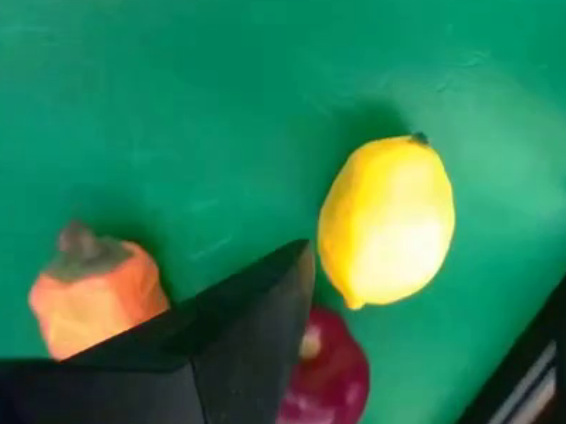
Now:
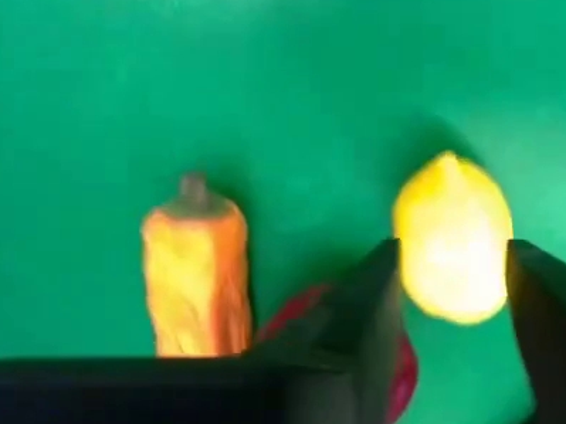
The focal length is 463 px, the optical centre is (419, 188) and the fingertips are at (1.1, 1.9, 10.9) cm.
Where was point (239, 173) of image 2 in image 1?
[133, 208]
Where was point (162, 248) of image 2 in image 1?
[58, 318]
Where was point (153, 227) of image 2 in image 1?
[45, 297]
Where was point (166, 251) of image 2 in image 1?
[64, 320]
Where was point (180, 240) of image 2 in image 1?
[77, 303]
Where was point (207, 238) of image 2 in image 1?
[107, 292]
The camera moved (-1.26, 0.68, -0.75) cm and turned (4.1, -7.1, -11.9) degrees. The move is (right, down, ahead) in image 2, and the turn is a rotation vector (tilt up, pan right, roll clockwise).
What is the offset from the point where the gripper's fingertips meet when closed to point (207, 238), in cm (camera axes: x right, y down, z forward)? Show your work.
In image 1: (107, 292)
Lens distortion: small
Corrected for the turn = (107, 292) rotated by (-4.1, 7.1, 11.9) degrees = (164, 261)
Shift in x = 164 - 207 = -43 px
Pixels from centre = 164 - 419 = -255 px
Depth = (focal length * move right - pixels from centre * move ahead) / shift = (463 * (-1.26) - (-255) * (-0.75)) / (-43) = (-583.38 - 191.25) / (-43) = -774.63 / (-43) = 18.0 cm
Right of the camera = (x - centre x) * depth / focal length = (207 - 419) * 18.0 / 463 = -8.2 cm
Down from the camera = (y - centre y) * depth / focal length = (238 - 188) * 18.0 / 463 = 1.9 cm
Offset = (right, down, depth) - fingertips = (-8.2, 1.9, 18.0) - (1.1, 1.9, 10.9) = (-9.3, 0.0, 7.1) cm
Between the fingers? no
